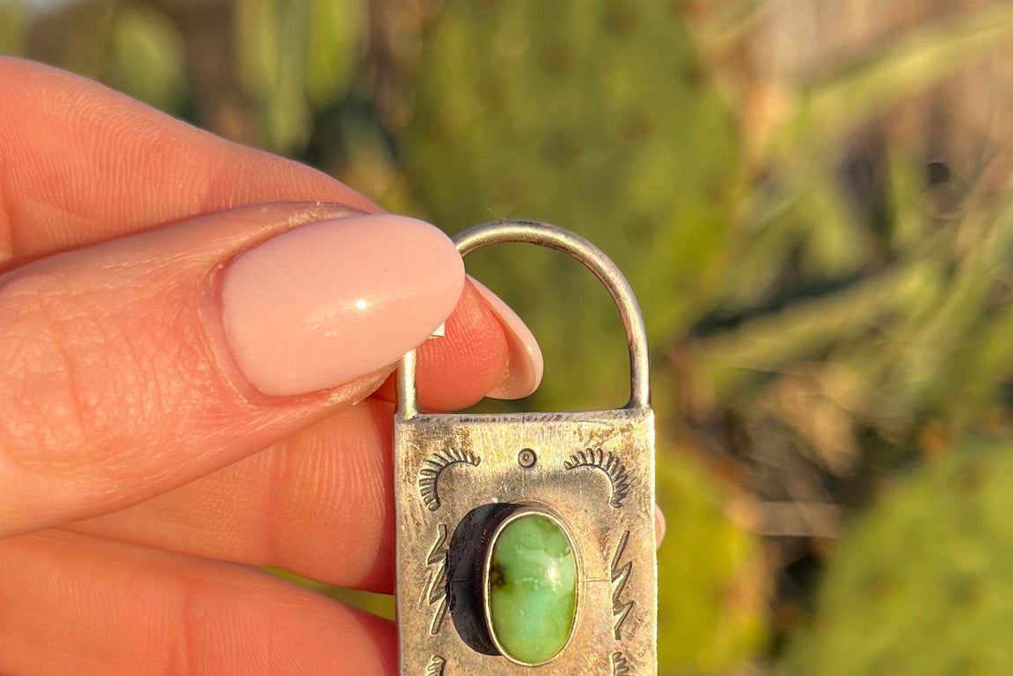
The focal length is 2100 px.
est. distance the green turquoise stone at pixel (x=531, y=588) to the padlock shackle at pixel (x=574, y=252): 0.027 meters
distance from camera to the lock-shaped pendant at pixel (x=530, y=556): 0.162 meters
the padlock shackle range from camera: 0.168 meters
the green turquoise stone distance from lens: 0.162 meters
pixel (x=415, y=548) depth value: 0.173 meters
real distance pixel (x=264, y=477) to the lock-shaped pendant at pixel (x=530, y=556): 0.032 meters
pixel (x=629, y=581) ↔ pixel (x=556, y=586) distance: 0.011 meters
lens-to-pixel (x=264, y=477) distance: 0.184 meters
